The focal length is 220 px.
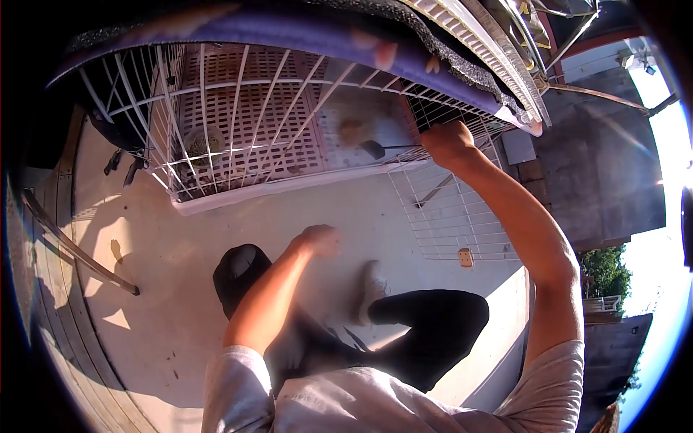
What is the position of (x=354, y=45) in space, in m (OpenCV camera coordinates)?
(-0.004, -0.085, 0.088)

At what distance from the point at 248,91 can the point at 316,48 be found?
0.712 meters

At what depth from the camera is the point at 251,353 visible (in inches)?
9.39

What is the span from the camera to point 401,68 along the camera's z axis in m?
0.119

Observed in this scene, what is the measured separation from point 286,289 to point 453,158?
0.352m

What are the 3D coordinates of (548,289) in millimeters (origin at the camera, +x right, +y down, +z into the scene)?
(250, 100, 209)

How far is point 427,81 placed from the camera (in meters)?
0.145

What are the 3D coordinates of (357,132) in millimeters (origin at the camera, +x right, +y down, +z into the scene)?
(-19, -313, 797)

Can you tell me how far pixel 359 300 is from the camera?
2.797 ft

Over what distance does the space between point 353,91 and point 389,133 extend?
0.237m

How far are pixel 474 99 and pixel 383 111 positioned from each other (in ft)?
2.477

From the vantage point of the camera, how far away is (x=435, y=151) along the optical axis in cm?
35.1

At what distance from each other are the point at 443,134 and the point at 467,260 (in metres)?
0.514

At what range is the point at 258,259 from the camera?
1.311ft

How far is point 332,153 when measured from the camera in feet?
2.418

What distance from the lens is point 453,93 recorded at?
176 mm

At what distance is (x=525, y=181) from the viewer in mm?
2351
